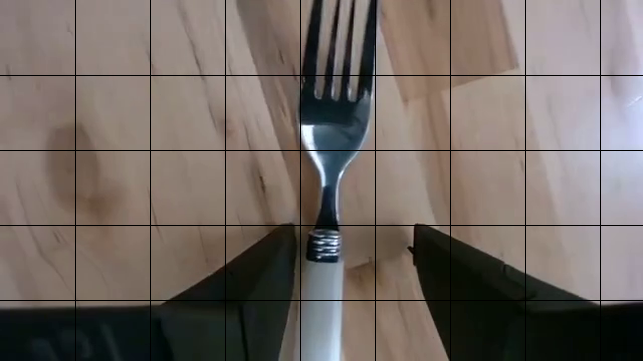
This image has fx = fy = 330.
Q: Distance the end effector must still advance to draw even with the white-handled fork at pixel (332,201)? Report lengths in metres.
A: 0.005 metres along the approach axis.
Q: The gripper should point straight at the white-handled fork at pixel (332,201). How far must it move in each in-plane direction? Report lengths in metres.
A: 0.009 metres left and 0.010 metres up to line up with the white-handled fork at pixel (332,201).
